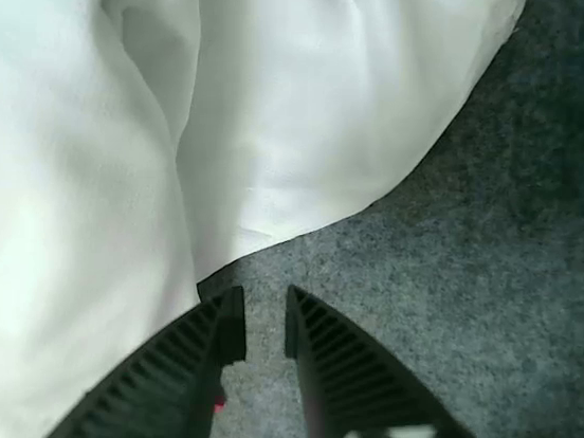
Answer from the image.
Tell me by how much the spot at pixel [309, 194] is farther from the camera than the spot at pixel [174, 399]. [inches] Round it.
Around 4 inches.

Does the white shirt at [94, 122] sit beyond the 7.9 inches mark from the camera? Reply YES or NO.
NO.

Find the distance between the spot at pixel [309, 194] and the white shirt at [94, 122]. [inches] Round it.
Around 4 inches.

From where this photo was taken, how far away is the spot at pixel [482, 152], in inches? Round it.
Around 7 inches.

